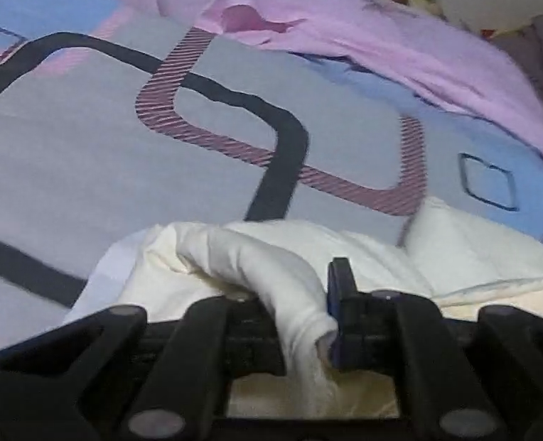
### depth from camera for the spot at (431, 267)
34.0 cm.

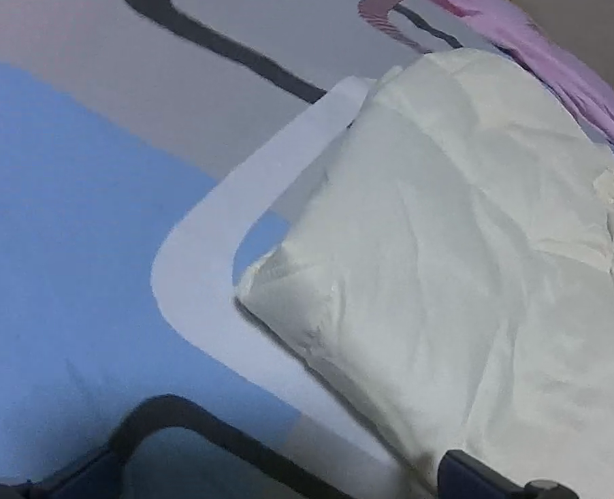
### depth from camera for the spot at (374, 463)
17.2 cm.

